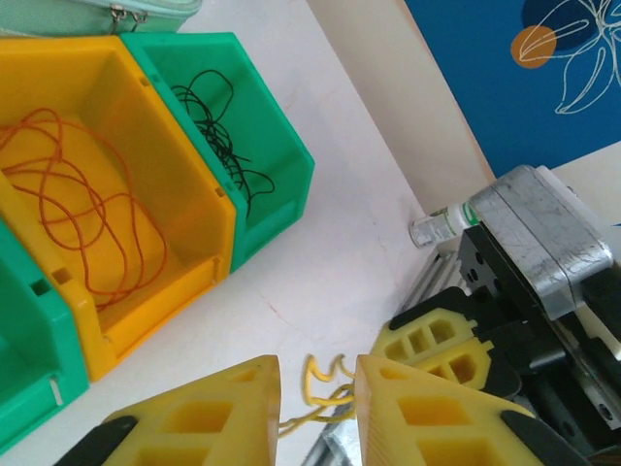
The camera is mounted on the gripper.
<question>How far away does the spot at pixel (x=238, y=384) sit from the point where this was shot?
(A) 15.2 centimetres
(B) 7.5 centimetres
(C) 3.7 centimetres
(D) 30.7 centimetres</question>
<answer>(B) 7.5 centimetres</answer>
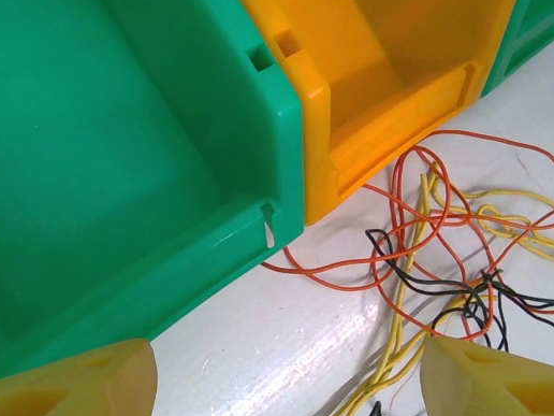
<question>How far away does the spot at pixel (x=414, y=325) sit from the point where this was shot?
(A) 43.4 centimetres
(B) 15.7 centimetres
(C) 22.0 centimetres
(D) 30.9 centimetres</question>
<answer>(C) 22.0 centimetres</answer>
